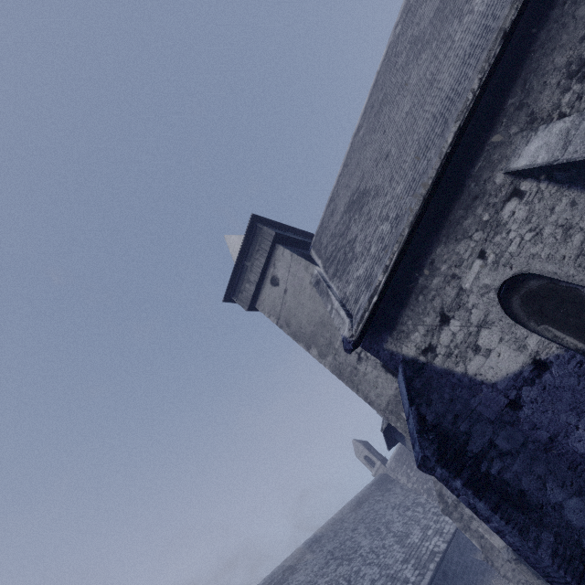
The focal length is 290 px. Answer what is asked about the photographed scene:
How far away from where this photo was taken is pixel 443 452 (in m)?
4.66

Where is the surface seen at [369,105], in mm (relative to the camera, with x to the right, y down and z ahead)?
(2925, -7080, 11078)

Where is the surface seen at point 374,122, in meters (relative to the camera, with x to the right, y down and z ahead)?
(2.81, -5.86, 10.05)

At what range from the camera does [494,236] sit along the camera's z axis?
5.07 m

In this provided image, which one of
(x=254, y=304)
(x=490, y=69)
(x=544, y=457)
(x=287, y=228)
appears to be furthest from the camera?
(x=287, y=228)

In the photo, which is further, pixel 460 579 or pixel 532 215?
pixel 460 579

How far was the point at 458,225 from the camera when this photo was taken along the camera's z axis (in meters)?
5.48

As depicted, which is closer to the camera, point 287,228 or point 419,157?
point 419,157

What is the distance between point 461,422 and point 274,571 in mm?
20930

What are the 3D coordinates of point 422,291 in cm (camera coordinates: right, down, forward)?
(261, -3, 586)

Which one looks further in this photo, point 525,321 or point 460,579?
point 460,579

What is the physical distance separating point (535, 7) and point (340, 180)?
737cm

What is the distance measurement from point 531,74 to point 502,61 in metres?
0.59

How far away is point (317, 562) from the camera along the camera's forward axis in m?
18.5

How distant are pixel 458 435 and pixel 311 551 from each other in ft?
70.3

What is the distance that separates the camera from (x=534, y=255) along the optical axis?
4.70 meters

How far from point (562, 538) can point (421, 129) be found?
7.50 meters

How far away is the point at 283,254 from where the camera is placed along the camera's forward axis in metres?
12.2

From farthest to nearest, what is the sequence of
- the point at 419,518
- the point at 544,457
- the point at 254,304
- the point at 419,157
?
the point at 419,518, the point at 254,304, the point at 419,157, the point at 544,457

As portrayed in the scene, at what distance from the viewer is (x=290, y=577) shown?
703 inches

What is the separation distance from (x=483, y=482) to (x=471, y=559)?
1930 centimetres

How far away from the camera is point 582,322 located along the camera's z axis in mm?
4523

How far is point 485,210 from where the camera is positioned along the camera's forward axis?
5184 mm
